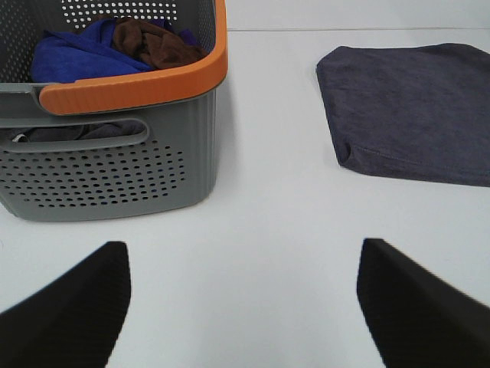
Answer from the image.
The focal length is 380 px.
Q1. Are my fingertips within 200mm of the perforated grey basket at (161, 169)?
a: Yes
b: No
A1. b: No

